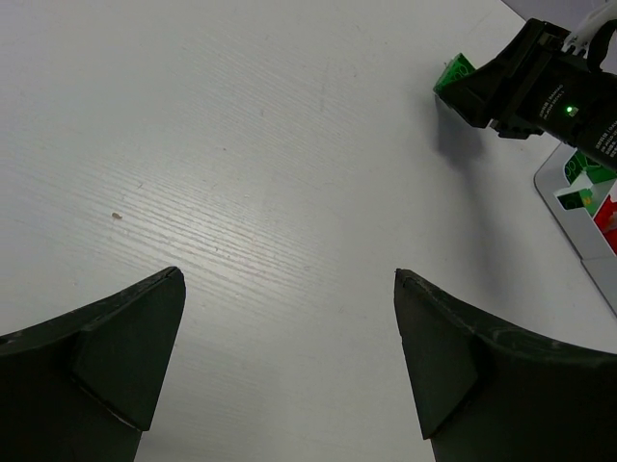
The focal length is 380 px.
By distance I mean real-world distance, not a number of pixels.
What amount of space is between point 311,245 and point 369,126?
5.73 inches

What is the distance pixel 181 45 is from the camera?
12.58 inches

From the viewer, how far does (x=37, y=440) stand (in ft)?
0.232

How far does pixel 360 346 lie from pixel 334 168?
166 mm

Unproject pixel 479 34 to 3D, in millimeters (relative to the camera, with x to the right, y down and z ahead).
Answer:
(237, -266, 497)

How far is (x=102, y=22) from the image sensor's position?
0.969ft

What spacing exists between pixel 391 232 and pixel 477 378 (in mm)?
305

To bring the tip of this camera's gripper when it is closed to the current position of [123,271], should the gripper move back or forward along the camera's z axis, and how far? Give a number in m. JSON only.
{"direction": "forward", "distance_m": 0.121}

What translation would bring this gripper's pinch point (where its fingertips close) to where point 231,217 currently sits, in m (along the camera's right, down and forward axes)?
(-0.052, -0.031, 0.162)

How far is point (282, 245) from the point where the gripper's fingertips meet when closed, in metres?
0.177

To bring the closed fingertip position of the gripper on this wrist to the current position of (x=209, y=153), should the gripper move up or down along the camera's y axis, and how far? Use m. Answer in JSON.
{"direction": "up", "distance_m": 0.084}

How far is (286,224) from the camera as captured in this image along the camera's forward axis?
33.0 centimetres

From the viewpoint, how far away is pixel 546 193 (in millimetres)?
482

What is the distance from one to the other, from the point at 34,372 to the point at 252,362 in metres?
0.242

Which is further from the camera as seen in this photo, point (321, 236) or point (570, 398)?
point (321, 236)

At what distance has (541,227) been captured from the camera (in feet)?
1.568

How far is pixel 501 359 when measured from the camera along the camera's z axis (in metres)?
0.069

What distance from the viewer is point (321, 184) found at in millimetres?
352

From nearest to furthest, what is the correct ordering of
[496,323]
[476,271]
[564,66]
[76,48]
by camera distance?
[496,323] → [76,48] → [564,66] → [476,271]

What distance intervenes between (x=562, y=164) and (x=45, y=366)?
552 millimetres

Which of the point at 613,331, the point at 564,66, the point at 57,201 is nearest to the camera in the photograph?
the point at 57,201

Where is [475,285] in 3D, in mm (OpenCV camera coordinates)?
(191, 56, 411)

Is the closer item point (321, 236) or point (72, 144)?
point (72, 144)

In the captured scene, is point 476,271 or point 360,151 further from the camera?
point 476,271

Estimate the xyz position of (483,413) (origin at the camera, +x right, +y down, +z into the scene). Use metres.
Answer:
(0.037, 0.036, 0.076)

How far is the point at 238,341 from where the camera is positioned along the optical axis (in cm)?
29.5

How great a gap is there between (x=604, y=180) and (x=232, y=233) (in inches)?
21.02
